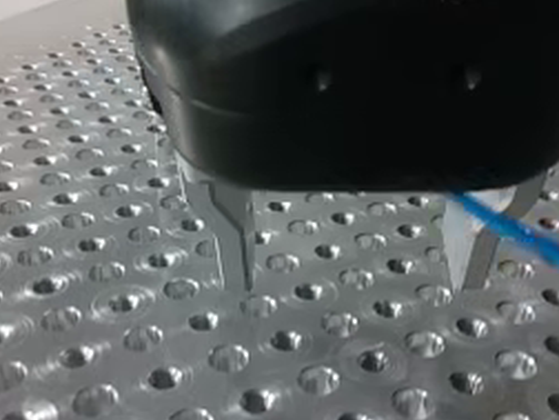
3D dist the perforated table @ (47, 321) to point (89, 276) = 0.02m.
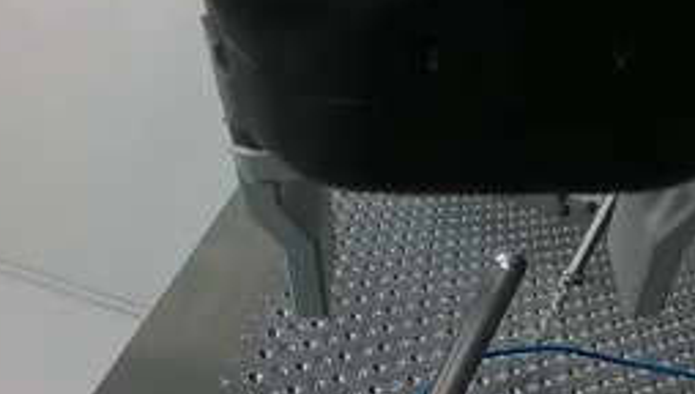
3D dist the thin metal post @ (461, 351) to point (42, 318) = 1.24m.
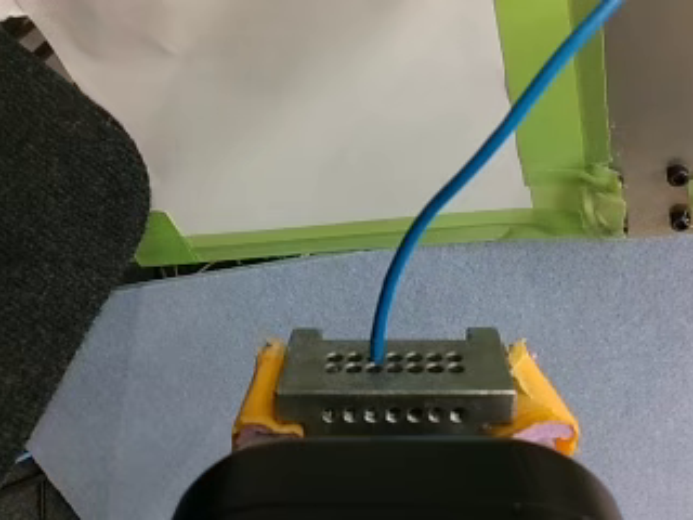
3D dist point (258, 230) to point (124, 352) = 0.16m.
